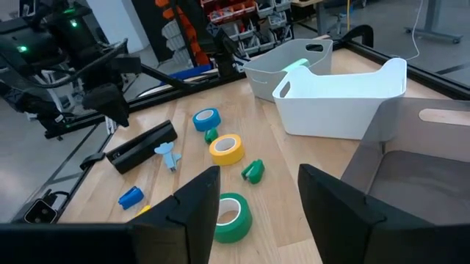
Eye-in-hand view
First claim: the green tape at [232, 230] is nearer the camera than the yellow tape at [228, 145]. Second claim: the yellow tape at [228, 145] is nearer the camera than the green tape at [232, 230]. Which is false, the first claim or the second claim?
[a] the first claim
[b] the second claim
b

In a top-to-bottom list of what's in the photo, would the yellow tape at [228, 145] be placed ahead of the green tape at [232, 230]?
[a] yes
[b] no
a

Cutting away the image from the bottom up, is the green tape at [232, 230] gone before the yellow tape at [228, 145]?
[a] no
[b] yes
b

